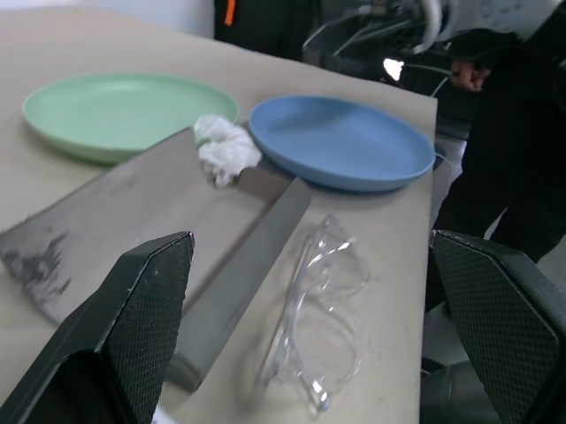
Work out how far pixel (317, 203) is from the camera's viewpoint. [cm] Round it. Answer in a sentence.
Relative to the camera, pixel (317, 203) sits at a depth of 30 cm.

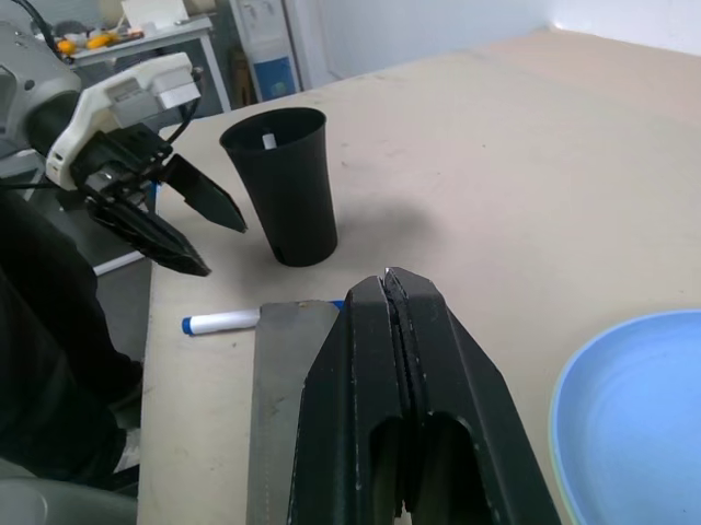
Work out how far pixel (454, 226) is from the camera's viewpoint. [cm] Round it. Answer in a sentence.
Relative to the camera, pixel (454, 226) sits at a depth of 39 cm.

